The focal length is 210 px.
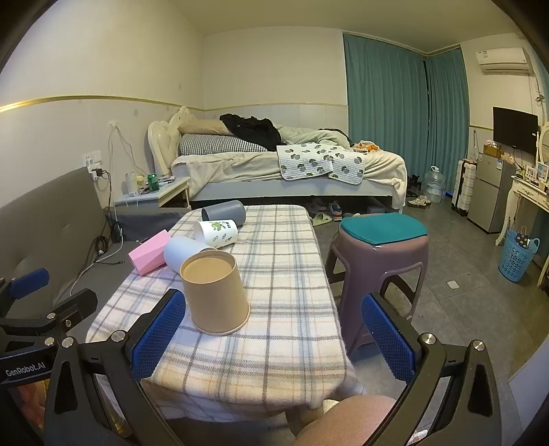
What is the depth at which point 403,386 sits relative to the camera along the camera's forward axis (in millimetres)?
494

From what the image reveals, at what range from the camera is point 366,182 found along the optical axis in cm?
153.8

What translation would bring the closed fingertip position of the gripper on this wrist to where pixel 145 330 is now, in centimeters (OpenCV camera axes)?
(-5.4, 0.4, -6.1)

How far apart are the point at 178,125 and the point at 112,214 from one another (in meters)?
1.296

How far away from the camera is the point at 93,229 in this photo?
75.1 cm

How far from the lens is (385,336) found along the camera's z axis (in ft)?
0.247

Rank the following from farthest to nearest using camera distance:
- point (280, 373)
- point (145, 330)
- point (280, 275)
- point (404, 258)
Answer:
point (404, 258) → point (280, 275) → point (280, 373) → point (145, 330)

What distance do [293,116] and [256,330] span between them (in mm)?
3001

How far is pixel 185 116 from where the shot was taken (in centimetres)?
190.7

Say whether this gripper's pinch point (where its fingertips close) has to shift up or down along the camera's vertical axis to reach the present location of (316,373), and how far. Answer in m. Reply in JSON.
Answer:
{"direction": "down", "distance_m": 0.123}

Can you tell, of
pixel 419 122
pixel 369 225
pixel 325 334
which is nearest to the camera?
pixel 325 334

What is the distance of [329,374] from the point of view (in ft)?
0.629

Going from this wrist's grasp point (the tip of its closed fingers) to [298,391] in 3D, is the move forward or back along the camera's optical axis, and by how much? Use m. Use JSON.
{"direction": "forward", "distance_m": 0.047}

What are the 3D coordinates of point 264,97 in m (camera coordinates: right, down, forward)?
(-0.139, -1.878, 2.572)

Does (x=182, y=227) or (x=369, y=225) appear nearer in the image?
(x=182, y=227)

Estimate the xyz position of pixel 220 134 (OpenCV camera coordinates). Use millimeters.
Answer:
(-482, -867, 1730)

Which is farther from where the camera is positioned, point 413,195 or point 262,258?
point 413,195

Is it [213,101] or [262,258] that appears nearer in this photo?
[262,258]

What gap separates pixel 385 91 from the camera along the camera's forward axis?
2.399 metres

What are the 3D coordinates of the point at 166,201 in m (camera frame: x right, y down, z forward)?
(-0.676, -0.181, 1.202)

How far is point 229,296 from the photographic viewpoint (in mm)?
240

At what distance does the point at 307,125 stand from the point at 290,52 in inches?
47.21

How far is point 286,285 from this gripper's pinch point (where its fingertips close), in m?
0.219

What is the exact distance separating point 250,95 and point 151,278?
9.784ft

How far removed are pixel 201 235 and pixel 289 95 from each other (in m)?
2.893

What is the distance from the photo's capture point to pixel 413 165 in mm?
2877

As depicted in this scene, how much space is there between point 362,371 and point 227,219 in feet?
2.302
